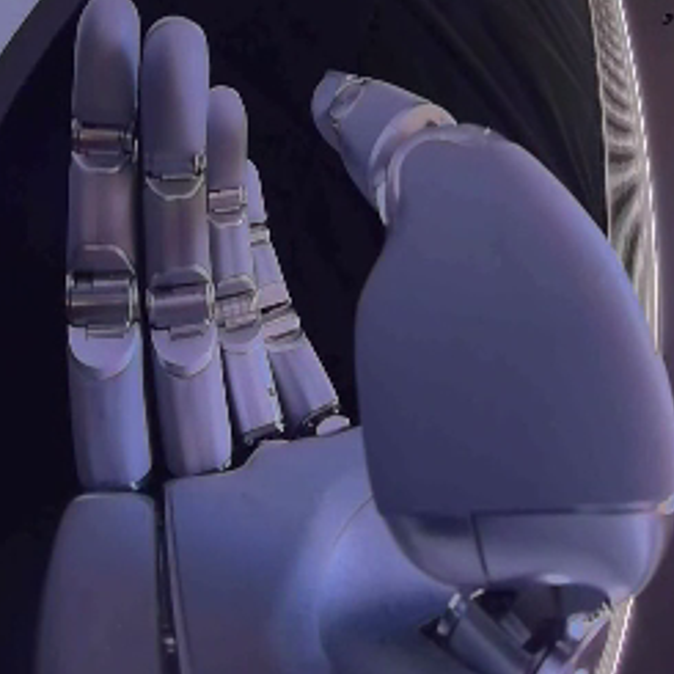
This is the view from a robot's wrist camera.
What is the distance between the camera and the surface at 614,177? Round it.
137 cm
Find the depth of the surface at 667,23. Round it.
114 cm
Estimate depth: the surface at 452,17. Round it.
95 cm
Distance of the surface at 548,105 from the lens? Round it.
126 cm
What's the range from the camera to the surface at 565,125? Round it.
133 cm
